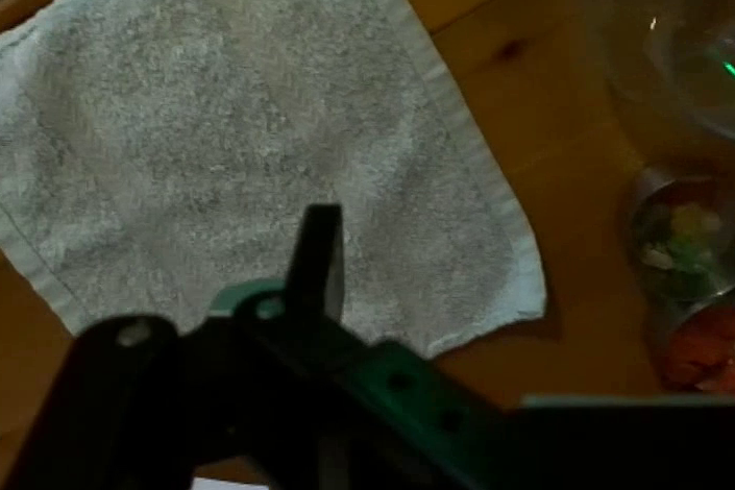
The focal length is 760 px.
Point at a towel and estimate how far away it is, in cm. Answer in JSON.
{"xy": [236, 112], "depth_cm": 35.7}
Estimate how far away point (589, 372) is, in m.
0.406
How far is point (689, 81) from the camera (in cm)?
33.4
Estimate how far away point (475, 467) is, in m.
0.075
